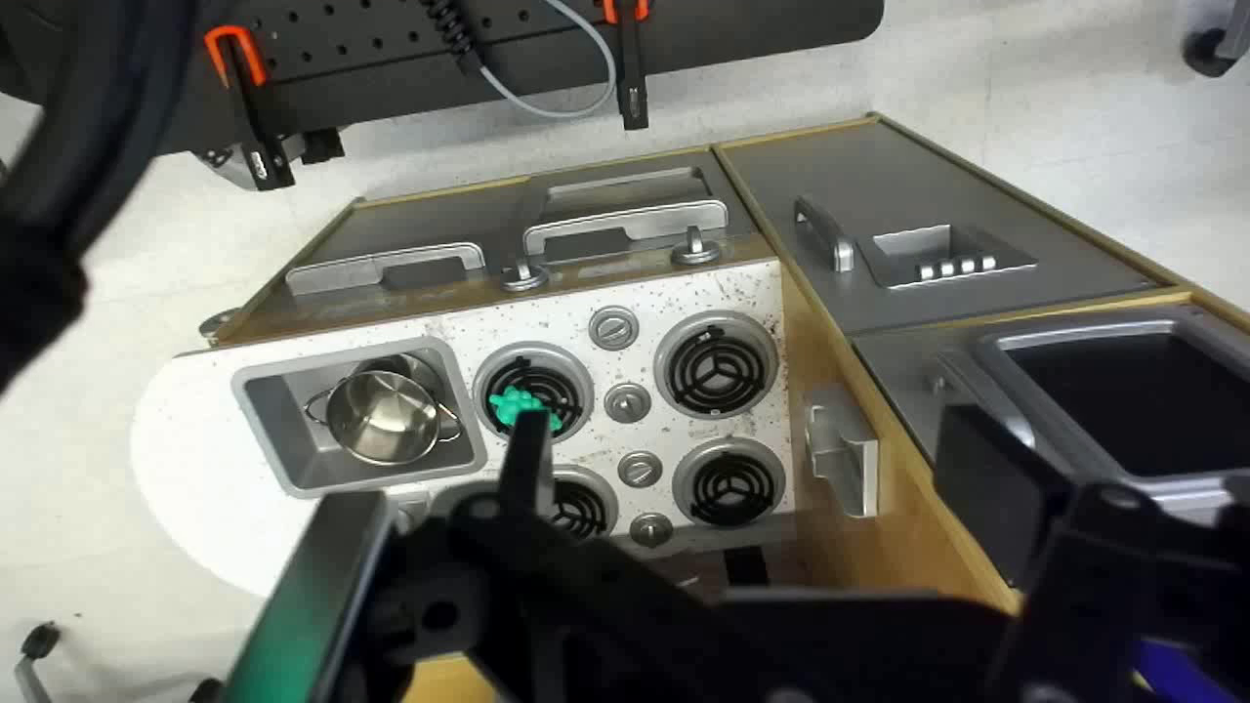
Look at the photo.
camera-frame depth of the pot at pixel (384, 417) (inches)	32.7
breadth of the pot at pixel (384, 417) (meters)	0.129
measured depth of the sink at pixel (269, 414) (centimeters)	81.7
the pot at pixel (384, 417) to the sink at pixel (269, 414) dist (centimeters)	12.7
